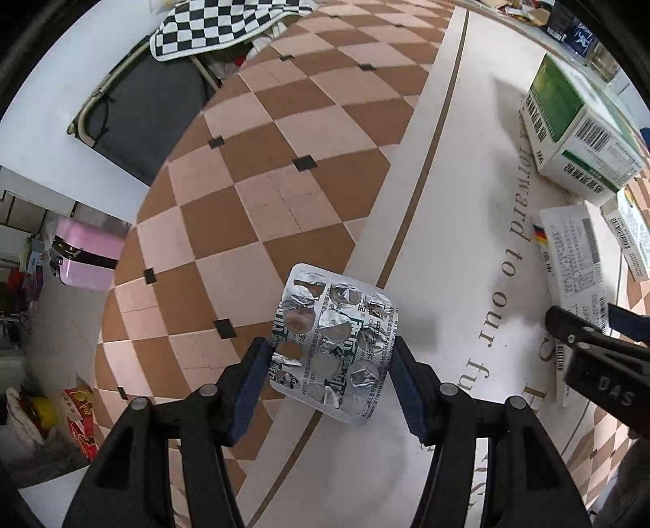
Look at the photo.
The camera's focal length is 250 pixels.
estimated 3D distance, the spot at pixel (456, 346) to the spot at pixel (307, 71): 23.9 cm
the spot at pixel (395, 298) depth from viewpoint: 13.0 cm
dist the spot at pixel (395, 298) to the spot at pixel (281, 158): 11.4 cm
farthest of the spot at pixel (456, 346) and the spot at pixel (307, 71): the spot at pixel (307, 71)
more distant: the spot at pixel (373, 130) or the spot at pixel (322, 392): the spot at pixel (373, 130)
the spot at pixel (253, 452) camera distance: 12.9 cm
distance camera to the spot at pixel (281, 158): 15.1 cm
